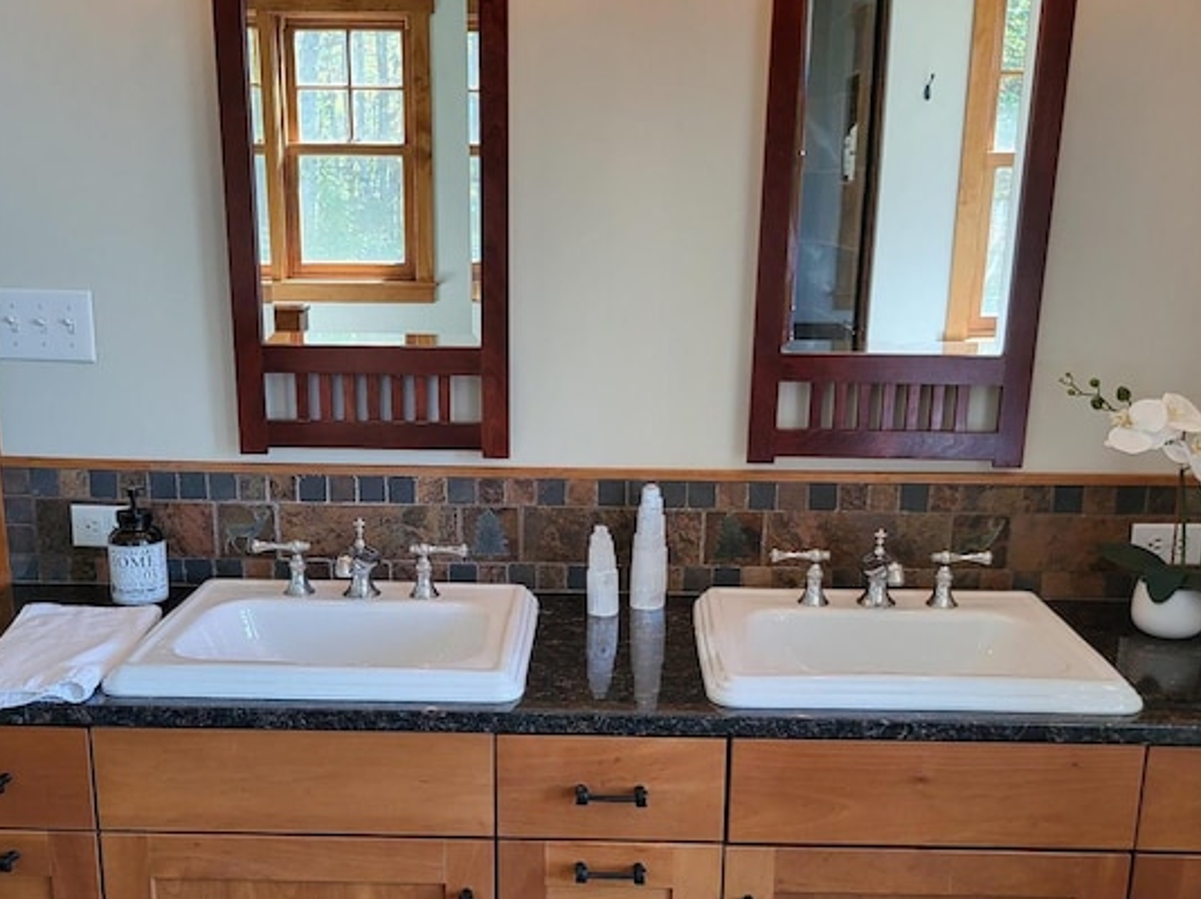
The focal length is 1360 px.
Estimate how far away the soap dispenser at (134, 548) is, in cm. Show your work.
Edge pixels: (132, 490), (141, 606)
Real span ≈ 18.6 cm
Span in the image = √((141 − 132)² + (606 − 490)²) = 116 px
Distance = focal length × real span ÷ span in the image = 1360 × 18.6 ÷ 116 = 218.1 cm
